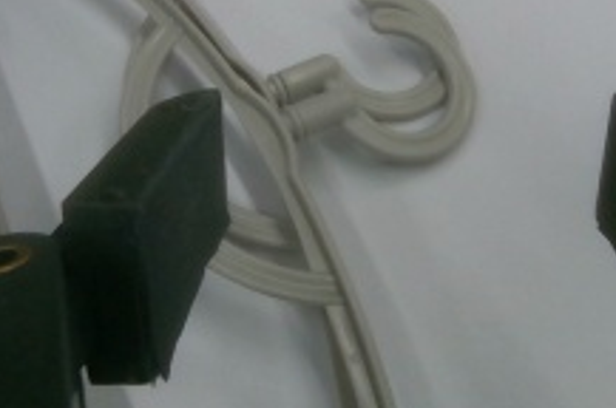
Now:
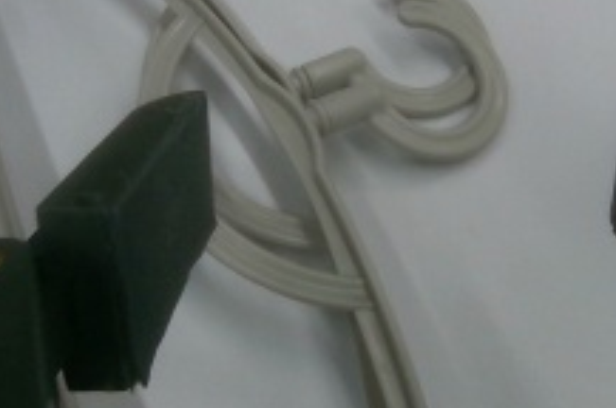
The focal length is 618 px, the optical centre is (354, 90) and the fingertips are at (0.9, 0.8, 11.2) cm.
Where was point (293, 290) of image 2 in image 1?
[269, 287]
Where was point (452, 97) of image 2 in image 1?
[423, 101]
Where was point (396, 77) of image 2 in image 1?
[368, 83]
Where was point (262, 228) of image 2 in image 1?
[239, 228]
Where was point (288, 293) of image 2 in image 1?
[264, 290]
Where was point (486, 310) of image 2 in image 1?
[454, 303]
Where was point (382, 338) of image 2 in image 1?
[351, 331]
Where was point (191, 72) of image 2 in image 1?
[172, 79]
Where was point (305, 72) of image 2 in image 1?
[281, 78]
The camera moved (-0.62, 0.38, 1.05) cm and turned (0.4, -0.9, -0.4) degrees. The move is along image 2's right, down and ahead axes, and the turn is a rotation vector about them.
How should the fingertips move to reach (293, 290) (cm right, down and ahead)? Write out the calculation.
In image 1: (269, 287)
Lens distortion: small
Corrected for the turn = (269, 287) rotated by (-0.4, 0.9, 0.4) degrees = (277, 291)
Disparity in x = 277 - 293 = -16 px
Pixels from centre = 277 - 354 = -77 px
Depth = (focal length × move right - pixels from centre × move ahead) / disparity = (618 × (-0.62) - (-77) × 1.05) / (-16) = (-383.16 - (-80.85)) / (-16) = -302.31 / (-16) = 18.9 cm
Right of the camera = (x - centre x) × depth / focal length = (293 - 354) × 18.9 / 618 = -1.9 cm
Down from the camera = (y - centre y) × depth / focal length = (290 - 90) × 18.9 / 618 = 6.1 cm
From the fingertips = (right, down, depth) - fingertips = (-1.9, 6.1, 18.9) - (0.9, 0.8, 11.2) = (-2.8, 5.3, 7.7) cm
Between the fingers? no
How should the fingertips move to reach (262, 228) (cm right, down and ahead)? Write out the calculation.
In image 1: (239, 228)
Lens distortion: small
Corrected for the turn = (239, 228) rotated by (-0.4, 0.9, 0.4) degrees = (248, 231)
Disparity in x = 248 - 262 = -14 px
Pixels from centre = 248 - 354 = -106 px
Depth = (focal length × move right - pixels from centre × move ahead) / disparity = (618 × (-0.62) - (-106) × 1.05) / (-14) = (-383.16 - (-111.3)) / (-14) = -271.86 / (-14) = 19.4 cm
Right of the camera = (x - centre x) × depth / focal length = (262 - 354) × 19.4 / 618 = -2.9 cm
Down from the camera = (y - centre y) × depth / focal length = (228 - 90) × 19.4 / 618 = 4.3 cm
From the fingertips = (right, down, depth) - fingertips = (-2.9, 4.3, 19.4) - (0.9, 0.8, 11.2) = (-3.8, 3.5, 8.2) cm
Between the fingers? no
